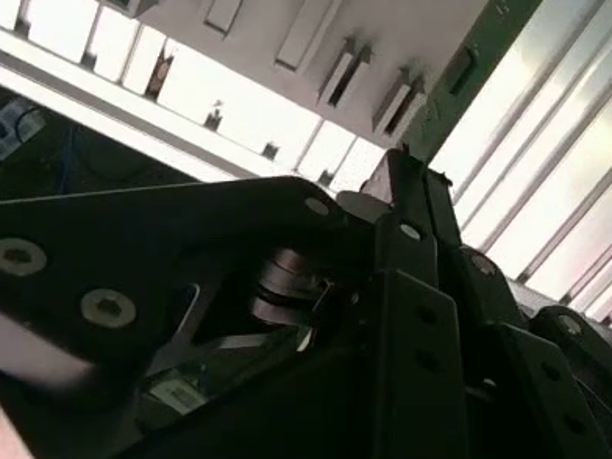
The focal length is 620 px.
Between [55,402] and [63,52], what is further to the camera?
[63,52]

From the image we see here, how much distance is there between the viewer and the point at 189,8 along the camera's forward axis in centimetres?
34.9

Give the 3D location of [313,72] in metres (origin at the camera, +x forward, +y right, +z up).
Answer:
(0.360, 0.005, 0.091)

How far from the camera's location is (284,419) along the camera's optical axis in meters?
0.07

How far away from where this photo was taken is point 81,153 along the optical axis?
1.35 metres

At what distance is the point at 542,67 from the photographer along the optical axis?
1.152 feet

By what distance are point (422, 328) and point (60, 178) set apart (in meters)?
1.42

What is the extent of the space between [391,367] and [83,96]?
36.7 centimetres

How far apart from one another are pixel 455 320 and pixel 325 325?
28 mm

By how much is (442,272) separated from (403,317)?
0.04 meters

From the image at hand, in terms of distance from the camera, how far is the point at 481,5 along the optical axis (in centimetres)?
33.0

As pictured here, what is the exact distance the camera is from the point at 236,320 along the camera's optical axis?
0.364ft

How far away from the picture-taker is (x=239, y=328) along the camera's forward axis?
0.363 ft

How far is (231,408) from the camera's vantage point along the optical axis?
74mm

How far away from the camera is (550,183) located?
0.39 m

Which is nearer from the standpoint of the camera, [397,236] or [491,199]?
[397,236]

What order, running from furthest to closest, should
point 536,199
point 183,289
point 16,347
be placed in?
point 536,199 > point 183,289 > point 16,347

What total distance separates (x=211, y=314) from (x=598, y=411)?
70 mm

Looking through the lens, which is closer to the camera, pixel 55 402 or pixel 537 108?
pixel 55 402

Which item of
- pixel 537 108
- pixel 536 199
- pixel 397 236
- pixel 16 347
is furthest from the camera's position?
pixel 536 199

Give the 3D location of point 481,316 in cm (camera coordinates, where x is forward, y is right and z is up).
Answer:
(11.0, 3.2, -1.6)

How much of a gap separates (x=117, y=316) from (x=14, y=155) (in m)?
1.43

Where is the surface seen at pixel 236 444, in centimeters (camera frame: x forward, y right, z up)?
(6.9, -0.8, -2.4)
